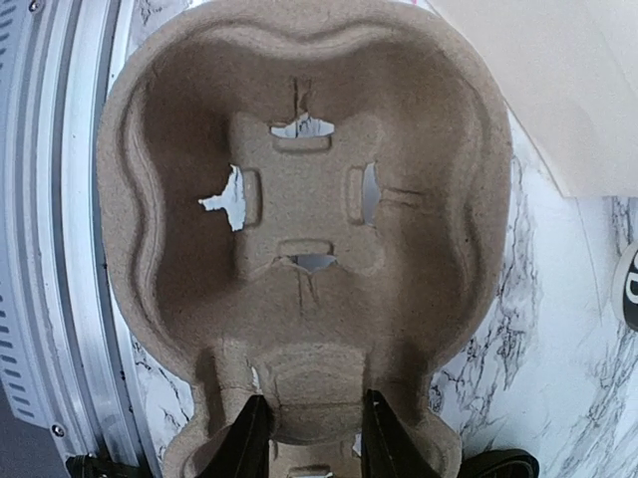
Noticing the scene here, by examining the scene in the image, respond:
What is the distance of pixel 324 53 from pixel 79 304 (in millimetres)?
175

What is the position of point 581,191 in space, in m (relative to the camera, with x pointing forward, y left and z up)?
(0.147, -0.148, 0.025)

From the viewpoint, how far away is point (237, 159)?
109 mm

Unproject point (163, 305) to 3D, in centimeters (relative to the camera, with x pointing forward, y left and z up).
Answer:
(8.4, 3.9, -1.8)

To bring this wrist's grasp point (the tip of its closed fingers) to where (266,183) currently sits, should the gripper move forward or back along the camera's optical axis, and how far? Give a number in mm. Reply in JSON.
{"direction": "forward", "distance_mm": 19}

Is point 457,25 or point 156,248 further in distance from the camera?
point 457,25

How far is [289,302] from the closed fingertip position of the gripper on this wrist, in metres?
0.034

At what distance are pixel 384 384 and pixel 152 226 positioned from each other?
75 mm

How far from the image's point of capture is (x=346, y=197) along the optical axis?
0.114 meters

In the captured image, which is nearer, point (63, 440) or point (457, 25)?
point (457, 25)

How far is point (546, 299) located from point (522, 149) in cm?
8.7

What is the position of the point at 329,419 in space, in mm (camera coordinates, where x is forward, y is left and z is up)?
(87, -5, -51)

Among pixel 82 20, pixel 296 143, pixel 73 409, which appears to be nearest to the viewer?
pixel 296 143

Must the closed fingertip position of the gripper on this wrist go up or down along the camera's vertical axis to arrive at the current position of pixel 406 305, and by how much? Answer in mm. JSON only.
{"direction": "up", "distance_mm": 31}

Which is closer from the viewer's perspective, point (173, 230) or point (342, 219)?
point (173, 230)

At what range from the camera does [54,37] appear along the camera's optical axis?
0.138 metres

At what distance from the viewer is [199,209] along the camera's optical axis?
0.098 m

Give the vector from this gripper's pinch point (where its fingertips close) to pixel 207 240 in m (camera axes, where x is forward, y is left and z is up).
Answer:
(0.009, 0.033, 0.051)

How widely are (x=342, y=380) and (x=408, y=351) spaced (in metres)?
0.020

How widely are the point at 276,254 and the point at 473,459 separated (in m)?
0.189

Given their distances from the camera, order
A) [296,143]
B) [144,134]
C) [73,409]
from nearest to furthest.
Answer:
[144,134]
[296,143]
[73,409]

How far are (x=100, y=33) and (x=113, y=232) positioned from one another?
143 millimetres

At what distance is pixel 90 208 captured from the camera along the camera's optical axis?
0.152 m

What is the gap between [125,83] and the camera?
0.222ft

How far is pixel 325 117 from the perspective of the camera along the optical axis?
10.3 cm

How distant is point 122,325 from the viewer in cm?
16.0

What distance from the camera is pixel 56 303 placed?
0.157 meters
